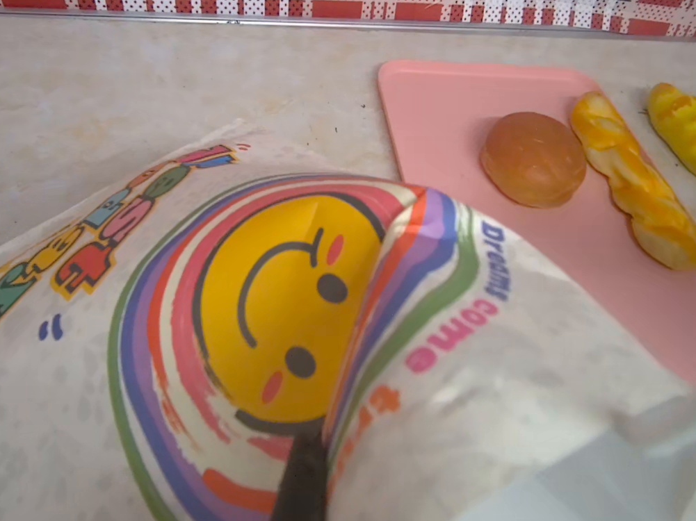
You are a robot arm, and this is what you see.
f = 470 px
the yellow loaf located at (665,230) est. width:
4.6 cm.
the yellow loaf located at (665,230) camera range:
40.1 cm.
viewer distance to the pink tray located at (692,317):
38.1 cm.
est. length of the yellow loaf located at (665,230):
18.3 cm.
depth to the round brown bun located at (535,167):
40.9 cm.
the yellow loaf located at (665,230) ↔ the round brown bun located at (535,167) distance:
12.0 cm.
